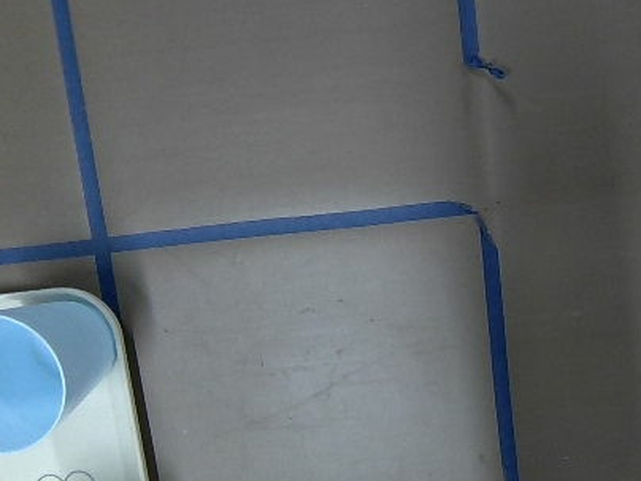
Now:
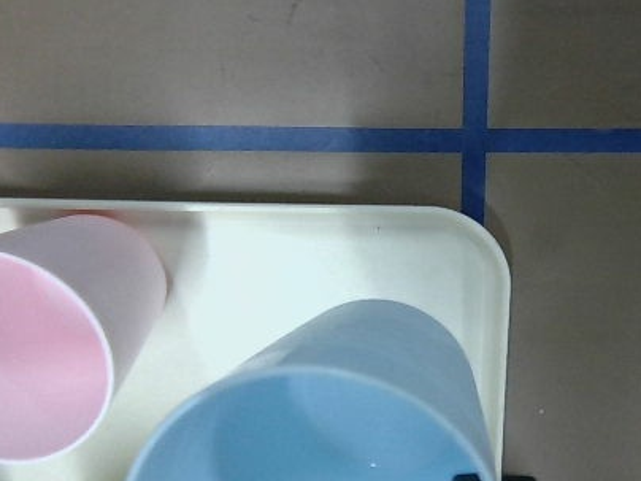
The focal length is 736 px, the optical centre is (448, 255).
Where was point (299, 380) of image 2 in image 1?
out of view
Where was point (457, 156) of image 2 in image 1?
[92, 257]
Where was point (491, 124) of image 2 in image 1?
[109, 234]
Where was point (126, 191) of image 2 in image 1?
out of view
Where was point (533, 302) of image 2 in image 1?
[163, 351]
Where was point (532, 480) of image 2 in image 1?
on the gripper
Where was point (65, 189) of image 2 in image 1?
out of view
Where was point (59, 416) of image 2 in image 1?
out of view
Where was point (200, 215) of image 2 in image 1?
out of view
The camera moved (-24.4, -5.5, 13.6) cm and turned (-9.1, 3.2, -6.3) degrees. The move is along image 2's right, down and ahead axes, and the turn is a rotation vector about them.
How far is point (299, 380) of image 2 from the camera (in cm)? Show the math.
In image 1: out of view, so can't triangulate
Depth by eye ~ 21.3 cm
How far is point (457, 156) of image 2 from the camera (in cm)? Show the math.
In image 1: (92, 257)
Lens distortion: small
Without the rotation = (92, 257) rotated by (9.1, -3.2, 6.3) degrees = (42, 94)
Shift in x = 42 - 457 = -415 px
Pixels from centre = 42 - 448 = -406 px
Depth = (focal length * move right - pixels from centre * move ahead) / shift = (736 * (-24.4) - (-406) * 13.6) / (-415) = (-17958.4 - (-5521.6)) / (-415) = -12436.8 / (-415) = 30.0 cm
